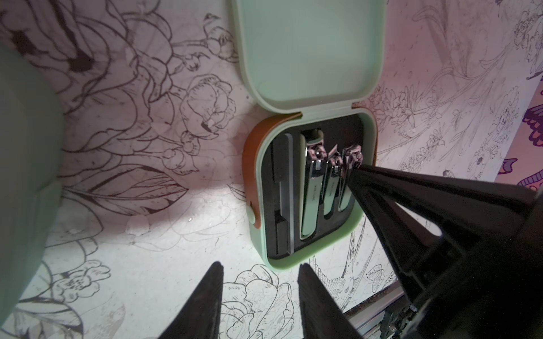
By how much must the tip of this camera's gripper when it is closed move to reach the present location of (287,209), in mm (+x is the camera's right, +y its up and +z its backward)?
(18, 22, -39)

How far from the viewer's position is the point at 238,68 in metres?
0.105

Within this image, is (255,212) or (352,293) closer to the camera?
(255,212)

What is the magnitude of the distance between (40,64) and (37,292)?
0.099 m

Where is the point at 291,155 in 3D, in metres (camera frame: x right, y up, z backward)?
(0.019, 0.007, -0.122)

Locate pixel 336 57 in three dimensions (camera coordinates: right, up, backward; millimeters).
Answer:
(50, 69, -128)

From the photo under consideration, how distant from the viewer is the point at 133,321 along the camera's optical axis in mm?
120

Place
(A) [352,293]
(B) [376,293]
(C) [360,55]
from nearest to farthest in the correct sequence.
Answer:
(C) [360,55] < (A) [352,293] < (B) [376,293]

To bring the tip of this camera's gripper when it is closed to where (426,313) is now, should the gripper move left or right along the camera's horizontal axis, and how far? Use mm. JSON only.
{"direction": "right", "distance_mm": 86}

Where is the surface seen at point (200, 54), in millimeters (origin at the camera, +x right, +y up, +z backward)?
(-31, 52, -94)

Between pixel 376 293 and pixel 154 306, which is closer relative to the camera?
pixel 154 306

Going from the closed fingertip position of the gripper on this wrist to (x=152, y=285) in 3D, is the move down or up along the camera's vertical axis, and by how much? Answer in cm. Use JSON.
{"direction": "down", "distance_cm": 1.9}

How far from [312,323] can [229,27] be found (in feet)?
0.433

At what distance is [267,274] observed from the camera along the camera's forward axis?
0.165 meters

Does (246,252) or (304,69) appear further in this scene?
(246,252)

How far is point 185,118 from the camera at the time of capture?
0.327ft

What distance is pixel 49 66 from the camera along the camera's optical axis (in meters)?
0.072

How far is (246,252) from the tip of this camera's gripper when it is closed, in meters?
0.054

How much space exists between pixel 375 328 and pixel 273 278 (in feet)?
0.999

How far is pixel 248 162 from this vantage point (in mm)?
115

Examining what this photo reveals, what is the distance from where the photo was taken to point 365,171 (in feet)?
0.455

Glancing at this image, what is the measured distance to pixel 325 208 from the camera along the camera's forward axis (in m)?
0.155

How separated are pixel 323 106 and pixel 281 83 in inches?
1.26

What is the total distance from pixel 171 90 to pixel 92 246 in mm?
85

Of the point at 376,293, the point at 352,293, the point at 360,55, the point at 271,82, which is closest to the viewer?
the point at 271,82

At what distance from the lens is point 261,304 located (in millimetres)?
173

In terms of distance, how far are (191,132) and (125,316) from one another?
11.4 cm
